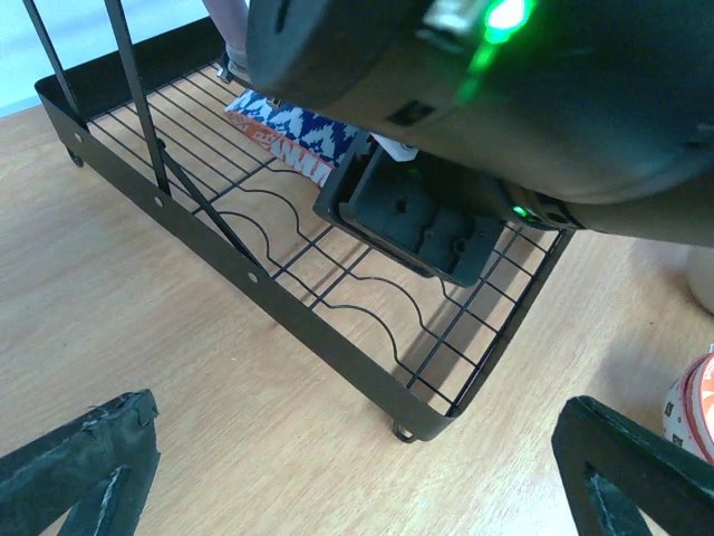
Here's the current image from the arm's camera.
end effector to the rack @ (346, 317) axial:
22.1 cm.
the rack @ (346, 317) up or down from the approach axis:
Down.
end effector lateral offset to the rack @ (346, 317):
Left 1.0 cm.
